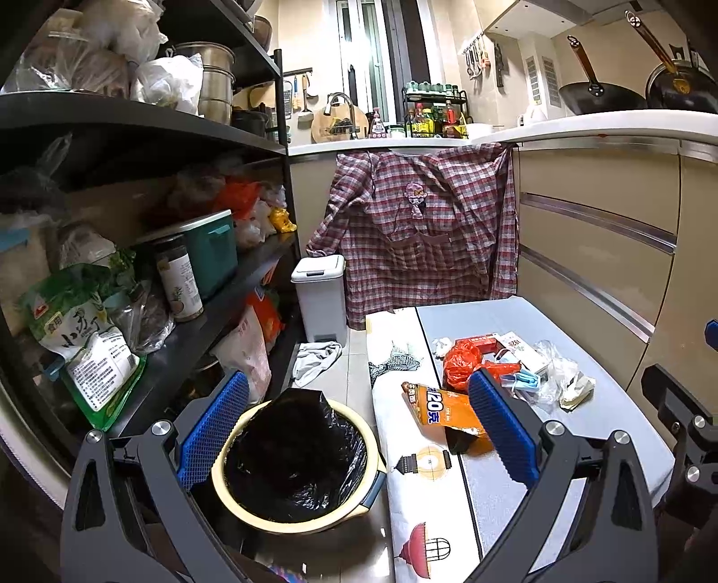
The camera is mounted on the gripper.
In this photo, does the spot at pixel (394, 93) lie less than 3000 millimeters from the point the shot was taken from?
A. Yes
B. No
A.
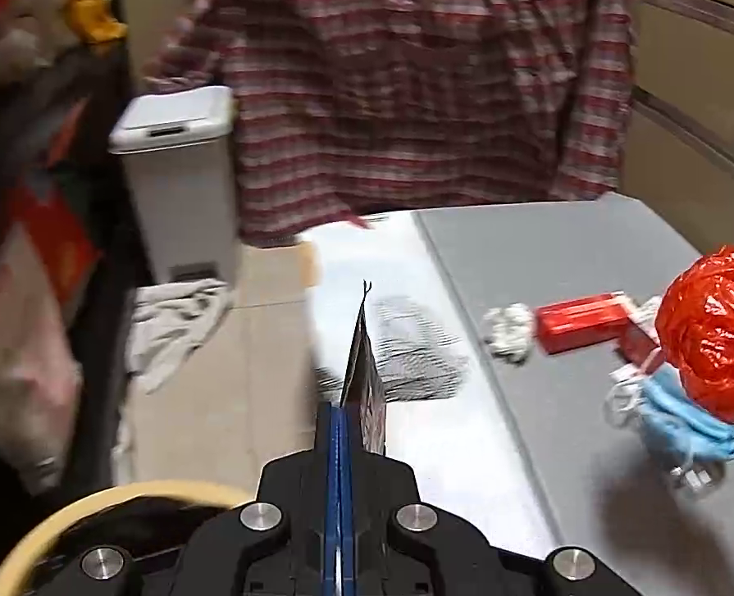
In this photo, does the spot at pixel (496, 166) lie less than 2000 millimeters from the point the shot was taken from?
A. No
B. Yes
B.
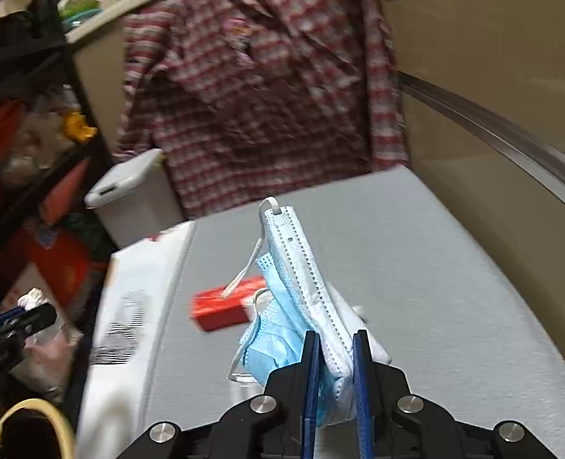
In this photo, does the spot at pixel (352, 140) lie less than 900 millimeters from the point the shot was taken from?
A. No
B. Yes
B.
